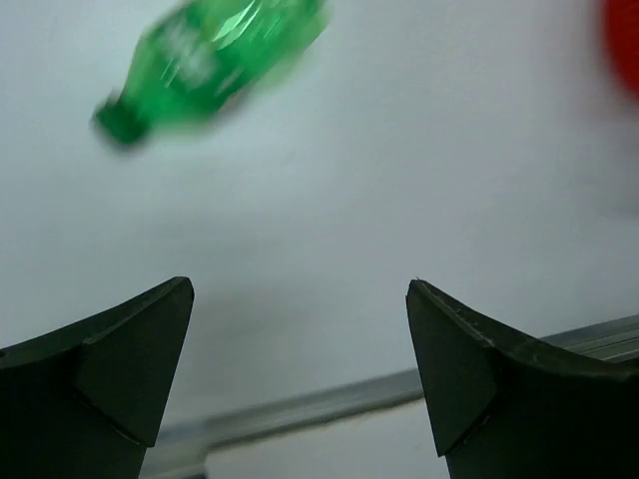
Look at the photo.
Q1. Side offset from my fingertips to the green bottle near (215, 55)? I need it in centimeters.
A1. About 5.5 cm left, I think.

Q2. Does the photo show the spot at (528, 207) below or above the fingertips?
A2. In the photo, the spot at (528, 207) is above the fingertips.

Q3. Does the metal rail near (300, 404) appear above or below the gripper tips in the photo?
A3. The metal rail near (300, 404) appears below the gripper tips in the photo.

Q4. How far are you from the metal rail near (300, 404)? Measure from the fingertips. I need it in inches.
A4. Looks like 9.0 in.

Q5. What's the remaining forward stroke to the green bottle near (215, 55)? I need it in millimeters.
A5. Still 159 mm.

